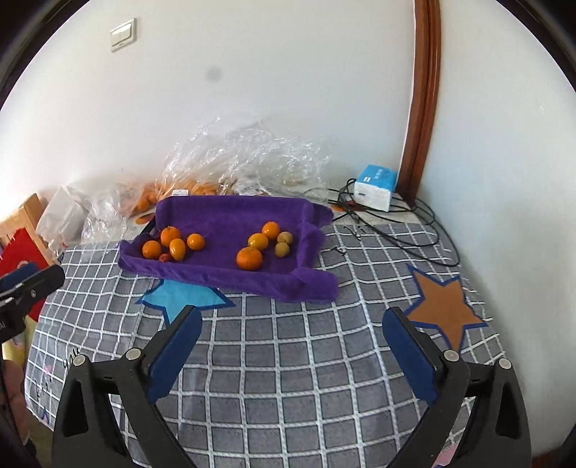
What's the range from the camera to the spot at pixel (309, 74)? In m, please. Digits only.
Answer: 0.422
Estimate how far from the lens the spot at pixel (166, 138) is. In m, please. Digits only.
Answer: 0.483
is the spot at pixel (462, 292) closer than 0.77 m to the camera
Yes or no?
Answer: Yes.
Assess if the spot at pixel (150, 349) is at a larger distance from the camera than the spot at pixel (222, 76). Yes or no?
Answer: No.
